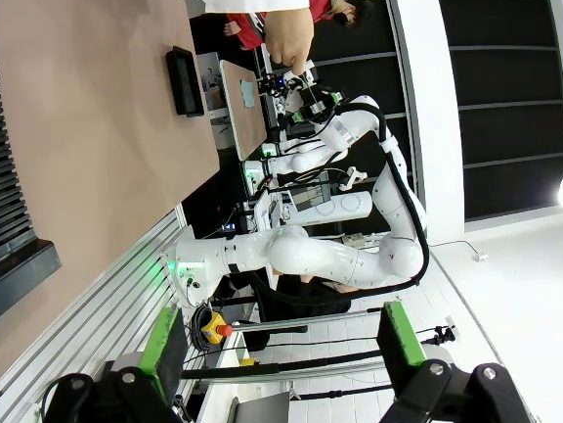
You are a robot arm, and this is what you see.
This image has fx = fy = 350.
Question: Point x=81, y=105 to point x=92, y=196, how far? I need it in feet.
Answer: 0.5

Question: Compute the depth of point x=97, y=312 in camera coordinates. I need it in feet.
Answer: 2.1

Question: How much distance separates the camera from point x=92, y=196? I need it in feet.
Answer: 1.6

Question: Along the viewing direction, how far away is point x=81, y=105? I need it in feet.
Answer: 1.5

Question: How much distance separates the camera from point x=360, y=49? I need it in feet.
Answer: 14.2

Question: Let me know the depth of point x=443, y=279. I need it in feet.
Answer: 13.2

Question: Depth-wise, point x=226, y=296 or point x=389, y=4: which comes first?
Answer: point x=226, y=296

